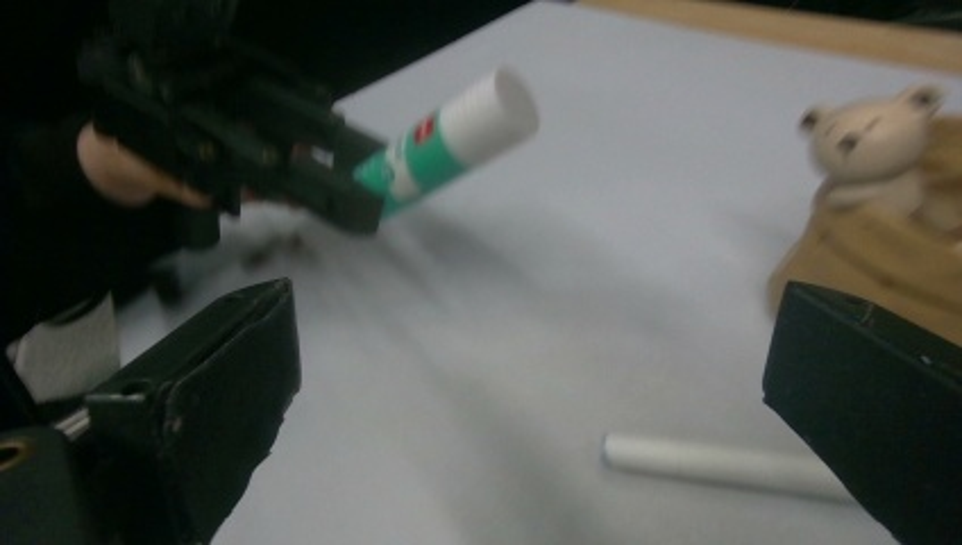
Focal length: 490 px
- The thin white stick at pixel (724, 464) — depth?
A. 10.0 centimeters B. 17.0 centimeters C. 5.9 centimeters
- B
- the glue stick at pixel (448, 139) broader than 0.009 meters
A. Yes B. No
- A
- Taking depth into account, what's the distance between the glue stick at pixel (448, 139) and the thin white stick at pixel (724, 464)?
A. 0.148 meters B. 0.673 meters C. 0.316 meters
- A
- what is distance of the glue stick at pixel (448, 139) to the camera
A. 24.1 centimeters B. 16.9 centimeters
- B
